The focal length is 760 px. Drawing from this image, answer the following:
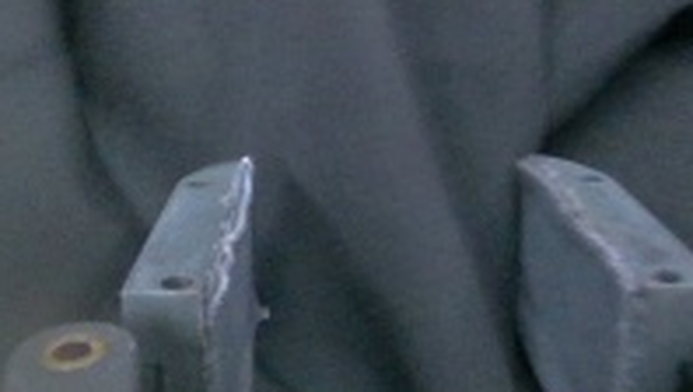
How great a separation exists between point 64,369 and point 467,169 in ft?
0.214

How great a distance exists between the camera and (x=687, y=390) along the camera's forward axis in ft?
0.241

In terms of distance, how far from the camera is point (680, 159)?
134mm

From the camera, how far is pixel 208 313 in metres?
0.073

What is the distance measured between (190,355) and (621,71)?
0.357 feet

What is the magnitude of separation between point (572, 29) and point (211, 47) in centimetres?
6.3

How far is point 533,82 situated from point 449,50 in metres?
0.015

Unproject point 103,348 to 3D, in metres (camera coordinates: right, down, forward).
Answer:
(-0.022, 0.014, 0.069)

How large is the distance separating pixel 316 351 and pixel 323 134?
0.032m

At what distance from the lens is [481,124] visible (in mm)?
116

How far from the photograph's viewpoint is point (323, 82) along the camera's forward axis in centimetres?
11.8

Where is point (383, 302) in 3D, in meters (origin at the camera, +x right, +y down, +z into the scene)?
(0.005, 0.013, 0.096)

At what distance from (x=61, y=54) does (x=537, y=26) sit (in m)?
0.088

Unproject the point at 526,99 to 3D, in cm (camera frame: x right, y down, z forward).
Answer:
(2.8, -1.5, 11.8)

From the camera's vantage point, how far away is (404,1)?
12.9cm

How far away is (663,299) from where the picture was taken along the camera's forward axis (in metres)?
0.073

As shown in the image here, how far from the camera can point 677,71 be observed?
146 millimetres

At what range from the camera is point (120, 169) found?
13.0 cm

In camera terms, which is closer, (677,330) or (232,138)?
(677,330)

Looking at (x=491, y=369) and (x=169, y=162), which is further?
(x=169, y=162)

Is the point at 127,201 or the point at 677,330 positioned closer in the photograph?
the point at 677,330
